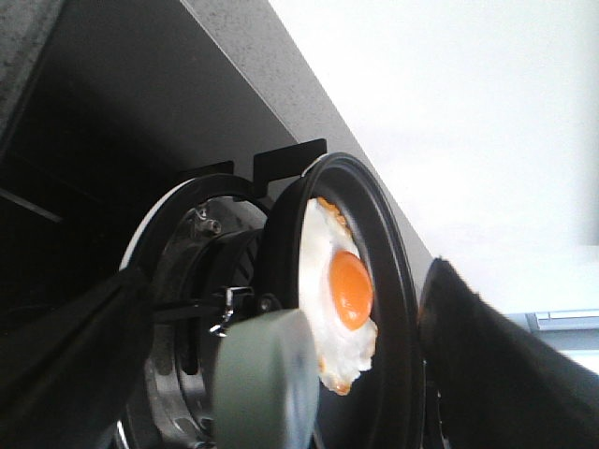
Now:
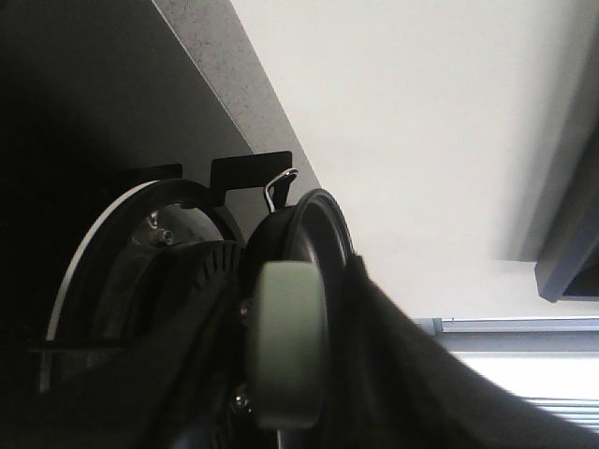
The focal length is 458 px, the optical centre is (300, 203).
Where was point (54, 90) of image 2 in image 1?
[106, 100]
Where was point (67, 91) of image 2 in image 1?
[118, 100]
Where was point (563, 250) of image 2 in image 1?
out of view
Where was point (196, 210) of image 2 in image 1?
[246, 202]
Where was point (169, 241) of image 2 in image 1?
[218, 230]
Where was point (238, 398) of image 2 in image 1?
hidden
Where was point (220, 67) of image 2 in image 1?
[264, 70]
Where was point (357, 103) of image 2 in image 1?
[407, 91]
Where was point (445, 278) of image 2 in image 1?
[528, 269]
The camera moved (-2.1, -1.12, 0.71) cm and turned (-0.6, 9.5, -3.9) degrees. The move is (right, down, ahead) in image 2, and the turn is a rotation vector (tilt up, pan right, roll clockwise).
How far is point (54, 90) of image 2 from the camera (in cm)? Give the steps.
In image 1: (106, 100)
Lens distortion: small
Corrected for the turn = (106, 100) rotated by (0.6, -9.5, 3.9) degrees = (17, 69)
Disparity in x = 17 - 54 = -37 px
Pixels from centre = 17 - 300 = -283 px
Depth = (focal length * move right - pixels from centre * move ahead) / disparity = (458 * (-2.1) - (-283) * 0.71) / (-37) = (-961.8 - (-200.93)) / (-37) = -760.87 / (-37) = 20.6 cm
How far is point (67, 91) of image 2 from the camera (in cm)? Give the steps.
In image 1: (118, 100)
Lens distortion: small
Corrected for the turn = (118, 100) rotated by (0.6, -9.5, 3.9) degrees = (31, 70)
Disparity in x = 31 - 67 = -36 px
Pixels from centre = 31 - 300 = -269 px
Depth = (focal length * move right - pixels from centre * move ahead) / disparity = (458 * (-2.1) - (-269) * 0.71) / (-36) = (-961.8 - (-190.99)) / (-36) = -770.81 / (-36) = 21.4 cm
